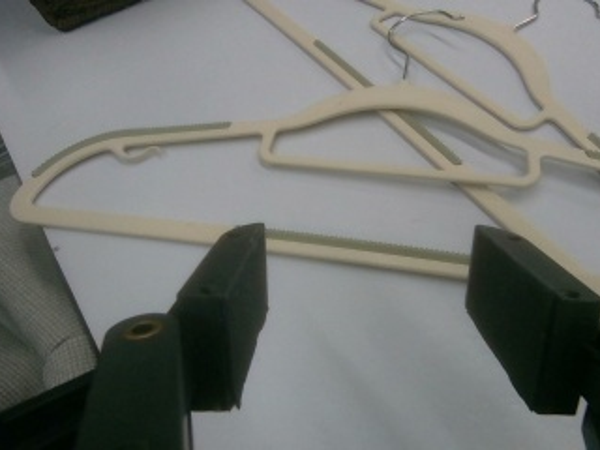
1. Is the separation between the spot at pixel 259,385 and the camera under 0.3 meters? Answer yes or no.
yes
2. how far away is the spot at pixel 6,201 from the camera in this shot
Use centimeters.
About 28.8 centimeters from the camera.
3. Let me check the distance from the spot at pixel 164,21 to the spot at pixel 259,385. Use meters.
About 0.302 meters apart.
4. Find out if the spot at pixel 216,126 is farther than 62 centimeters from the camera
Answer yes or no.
no
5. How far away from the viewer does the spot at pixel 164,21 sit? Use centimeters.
34.0 centimeters or so.
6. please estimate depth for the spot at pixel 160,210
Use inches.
The spot at pixel 160,210 sits about 9.1 inches away.
